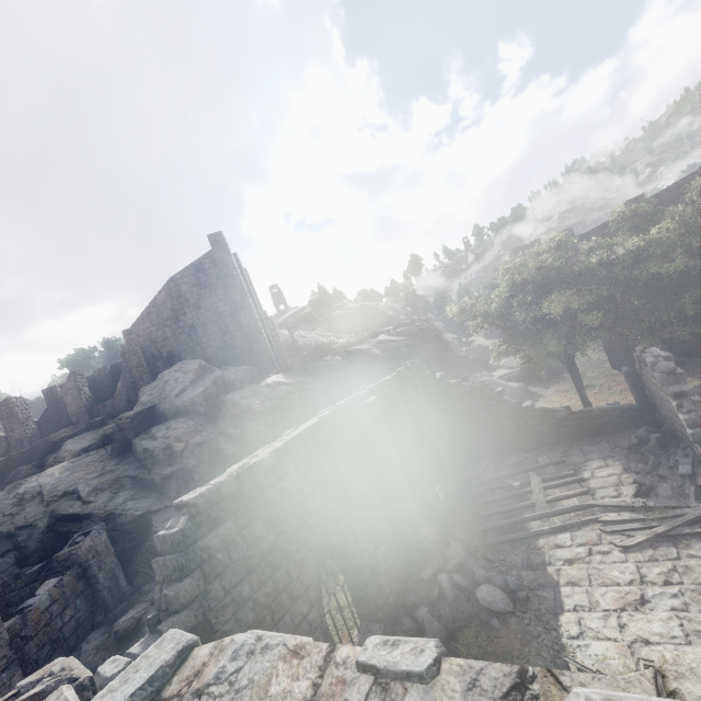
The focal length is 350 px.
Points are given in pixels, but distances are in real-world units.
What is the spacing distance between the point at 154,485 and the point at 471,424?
59.6ft

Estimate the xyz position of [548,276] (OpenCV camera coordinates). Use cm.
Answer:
(1147, -429, 2033)

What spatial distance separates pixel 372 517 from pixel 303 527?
327 cm

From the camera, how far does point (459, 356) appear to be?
34.3 metres

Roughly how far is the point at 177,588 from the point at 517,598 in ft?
29.9

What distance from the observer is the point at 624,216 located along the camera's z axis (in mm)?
21328

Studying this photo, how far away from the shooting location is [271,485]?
8.42 meters

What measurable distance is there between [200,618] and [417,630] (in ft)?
21.9

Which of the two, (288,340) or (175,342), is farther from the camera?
(288,340)

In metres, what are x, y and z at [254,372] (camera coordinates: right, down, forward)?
(-7.24, 1.70, 26.48)

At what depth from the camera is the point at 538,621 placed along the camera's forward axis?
29.9 feet

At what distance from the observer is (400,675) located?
160cm

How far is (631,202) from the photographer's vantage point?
2647 cm

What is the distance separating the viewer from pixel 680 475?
11.5m

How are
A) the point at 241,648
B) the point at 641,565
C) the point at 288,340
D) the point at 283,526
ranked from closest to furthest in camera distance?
the point at 241,648 → the point at 283,526 → the point at 641,565 → the point at 288,340

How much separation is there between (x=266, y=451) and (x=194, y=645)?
6496mm

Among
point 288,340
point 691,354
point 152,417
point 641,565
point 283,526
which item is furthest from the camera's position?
point 288,340

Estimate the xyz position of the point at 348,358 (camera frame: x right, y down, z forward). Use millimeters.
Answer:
(-134, 671, 28625)

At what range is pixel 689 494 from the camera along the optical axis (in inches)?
429

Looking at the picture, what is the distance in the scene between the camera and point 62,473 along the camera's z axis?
66.5 ft

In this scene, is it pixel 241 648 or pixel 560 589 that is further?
pixel 560 589

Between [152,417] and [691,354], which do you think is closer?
[152,417]

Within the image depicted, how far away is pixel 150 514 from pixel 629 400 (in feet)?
95.0
